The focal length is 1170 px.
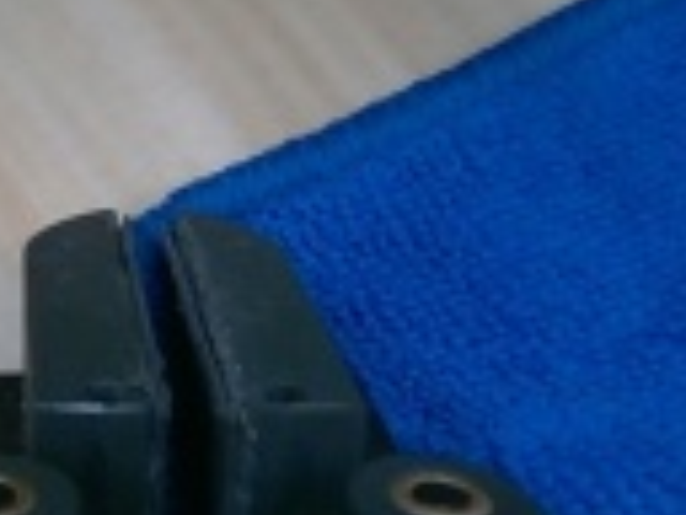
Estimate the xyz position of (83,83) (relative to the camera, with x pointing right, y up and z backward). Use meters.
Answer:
(-0.030, 0.020, -0.132)

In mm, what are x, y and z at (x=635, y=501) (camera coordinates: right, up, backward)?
(21, -19, -98)

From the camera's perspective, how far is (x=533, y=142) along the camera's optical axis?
0.384ft

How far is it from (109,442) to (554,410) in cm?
4.0

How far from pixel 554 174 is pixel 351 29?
0.124 feet

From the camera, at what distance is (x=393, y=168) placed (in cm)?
11.4

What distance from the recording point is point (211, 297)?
89 mm

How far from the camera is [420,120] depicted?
118 millimetres

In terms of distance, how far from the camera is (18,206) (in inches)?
4.86

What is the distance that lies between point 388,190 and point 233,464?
4.2 centimetres

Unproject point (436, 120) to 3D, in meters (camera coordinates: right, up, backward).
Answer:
(0.008, 0.013, -0.118)

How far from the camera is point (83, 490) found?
7.6 cm

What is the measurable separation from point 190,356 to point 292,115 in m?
0.054

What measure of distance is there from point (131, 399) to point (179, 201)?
0.047 meters

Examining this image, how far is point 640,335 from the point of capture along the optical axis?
4.10 inches

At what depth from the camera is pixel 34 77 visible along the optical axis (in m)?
0.132

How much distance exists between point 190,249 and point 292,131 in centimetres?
3.9

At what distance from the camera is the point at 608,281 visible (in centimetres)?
10.6
